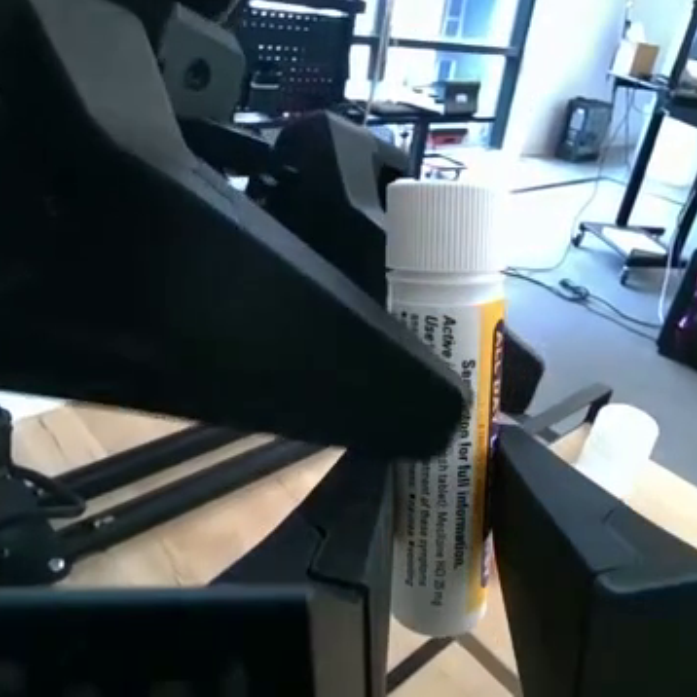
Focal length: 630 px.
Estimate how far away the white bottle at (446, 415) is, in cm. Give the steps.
Real size ≈ 7.0 cm
Edge pixels: (446, 182), (446, 635)
Size in the image = 635 - 182 = 453 px
Depth = focal length · real size / size in the image = 630 · 7.0 / 453 = 9.7 cm
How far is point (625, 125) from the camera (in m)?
5.200
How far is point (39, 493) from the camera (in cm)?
46.3
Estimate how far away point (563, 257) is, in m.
3.647
